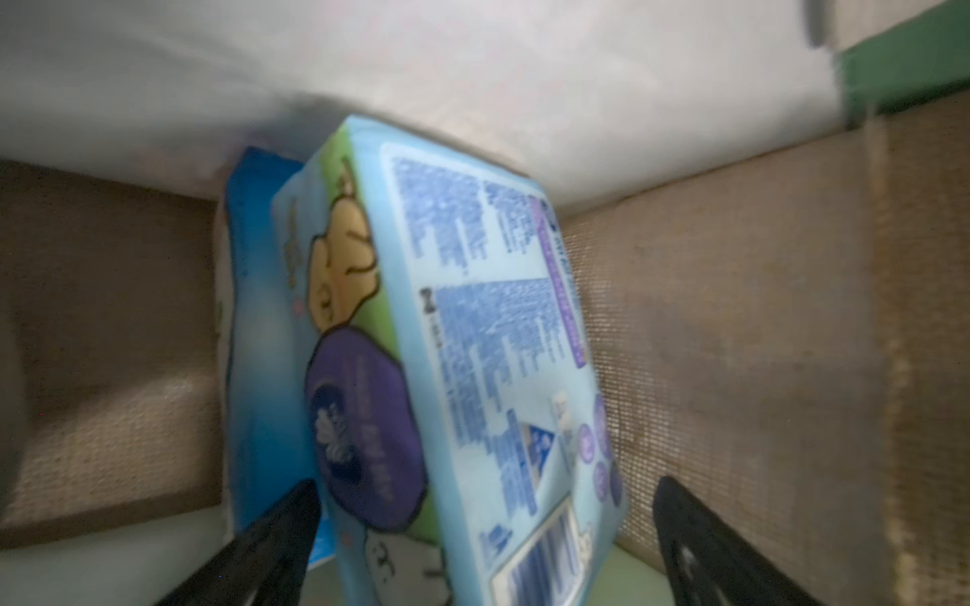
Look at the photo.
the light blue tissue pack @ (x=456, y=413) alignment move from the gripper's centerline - 1cm left and 3cm up.
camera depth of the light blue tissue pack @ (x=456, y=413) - 9cm.
